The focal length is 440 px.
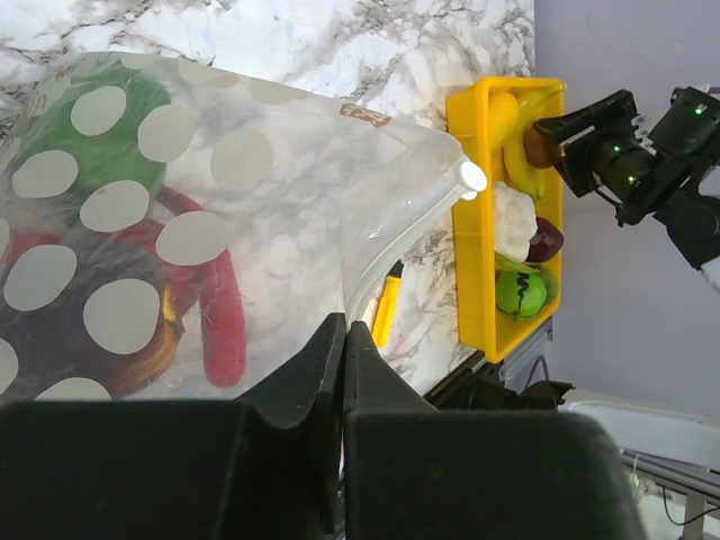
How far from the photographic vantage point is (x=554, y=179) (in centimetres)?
70.1

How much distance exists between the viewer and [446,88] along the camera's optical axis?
1.806 ft

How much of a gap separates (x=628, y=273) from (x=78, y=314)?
829 mm

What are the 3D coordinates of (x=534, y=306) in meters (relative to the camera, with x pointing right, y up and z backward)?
(0.257, -0.047, -0.657)

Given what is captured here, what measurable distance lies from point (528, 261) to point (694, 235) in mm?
277

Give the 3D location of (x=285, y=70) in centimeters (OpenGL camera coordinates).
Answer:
(-6.7, 17.7, -37.9)

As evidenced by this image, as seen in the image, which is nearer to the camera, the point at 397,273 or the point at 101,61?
the point at 101,61

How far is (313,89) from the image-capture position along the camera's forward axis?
40.2 cm

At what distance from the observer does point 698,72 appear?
617 mm

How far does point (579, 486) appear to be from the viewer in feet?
0.100

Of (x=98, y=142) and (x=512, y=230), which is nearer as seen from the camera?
(x=98, y=142)

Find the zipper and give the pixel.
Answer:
[417, 219]

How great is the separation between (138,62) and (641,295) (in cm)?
82.1

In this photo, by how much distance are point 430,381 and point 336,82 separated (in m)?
0.400

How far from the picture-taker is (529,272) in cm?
66.4

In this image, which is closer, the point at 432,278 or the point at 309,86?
the point at 309,86

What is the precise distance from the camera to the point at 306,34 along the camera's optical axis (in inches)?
15.34

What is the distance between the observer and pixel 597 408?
55.7 cm
